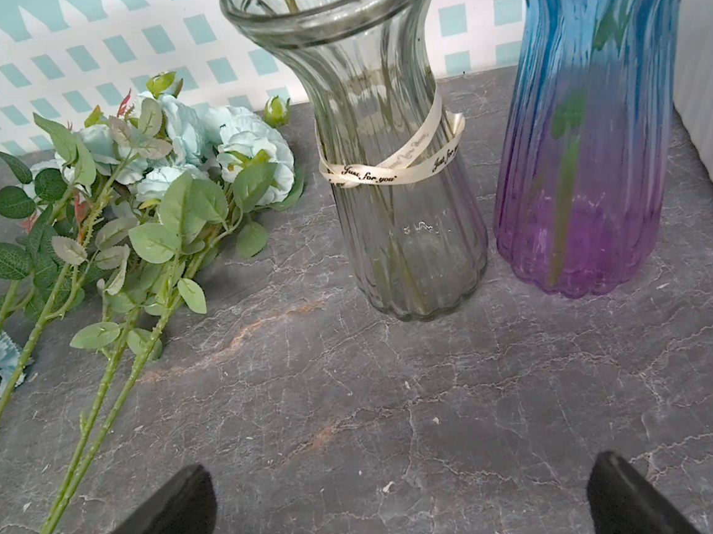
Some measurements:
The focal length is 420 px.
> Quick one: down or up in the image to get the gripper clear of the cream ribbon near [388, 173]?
down
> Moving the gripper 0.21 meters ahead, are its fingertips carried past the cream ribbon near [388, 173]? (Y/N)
Y
